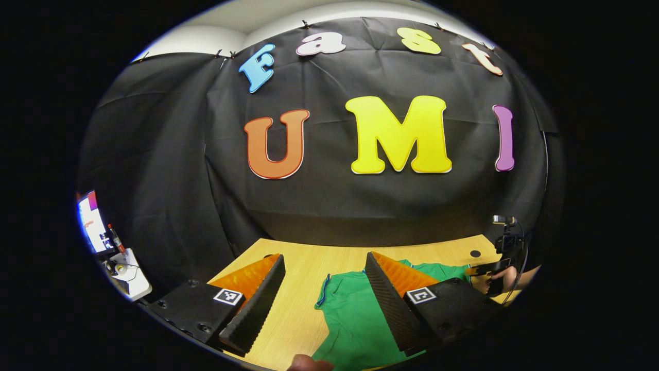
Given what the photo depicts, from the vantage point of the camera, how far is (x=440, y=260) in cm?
41.8

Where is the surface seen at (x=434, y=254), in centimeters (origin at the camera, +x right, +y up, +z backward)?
(39.1, -26.8, -45.9)

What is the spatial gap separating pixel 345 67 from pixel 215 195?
856mm

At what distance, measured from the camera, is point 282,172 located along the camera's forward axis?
593 mm

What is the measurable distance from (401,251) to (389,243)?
6.2 centimetres

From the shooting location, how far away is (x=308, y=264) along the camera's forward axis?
1.710 feet

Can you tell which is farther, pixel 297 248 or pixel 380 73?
pixel 297 248

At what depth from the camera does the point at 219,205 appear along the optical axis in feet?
2.28

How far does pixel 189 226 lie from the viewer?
537 millimetres

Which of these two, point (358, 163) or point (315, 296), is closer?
point (315, 296)

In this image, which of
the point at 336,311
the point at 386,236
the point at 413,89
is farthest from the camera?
the point at 386,236

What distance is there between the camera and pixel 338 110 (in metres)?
0.50

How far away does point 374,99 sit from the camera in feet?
1.47

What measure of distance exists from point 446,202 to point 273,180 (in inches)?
25.78

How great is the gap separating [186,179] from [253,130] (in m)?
0.41

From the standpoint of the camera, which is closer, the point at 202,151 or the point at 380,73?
the point at 380,73

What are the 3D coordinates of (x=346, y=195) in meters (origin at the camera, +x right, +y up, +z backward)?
(0.069, -0.021, -0.550)

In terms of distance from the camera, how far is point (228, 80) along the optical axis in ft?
1.99

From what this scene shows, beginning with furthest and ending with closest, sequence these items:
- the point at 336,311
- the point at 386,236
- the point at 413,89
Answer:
the point at 386,236 → the point at 413,89 → the point at 336,311

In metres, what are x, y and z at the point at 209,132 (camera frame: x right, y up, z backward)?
(-0.602, 0.335, -0.642)

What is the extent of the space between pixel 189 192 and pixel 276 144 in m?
0.49

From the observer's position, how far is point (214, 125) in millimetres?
633

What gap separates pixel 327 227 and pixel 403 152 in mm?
402
